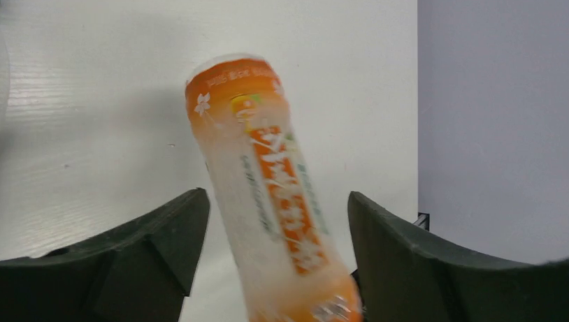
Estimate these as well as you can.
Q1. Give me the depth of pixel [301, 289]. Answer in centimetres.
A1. 15.1

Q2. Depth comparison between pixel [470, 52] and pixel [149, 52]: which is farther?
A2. pixel [470, 52]

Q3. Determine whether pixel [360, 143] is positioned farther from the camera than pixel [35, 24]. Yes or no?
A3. Yes.

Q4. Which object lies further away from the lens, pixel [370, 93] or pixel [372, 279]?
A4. pixel [370, 93]

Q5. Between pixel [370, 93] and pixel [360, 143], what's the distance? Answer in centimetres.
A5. 9.5

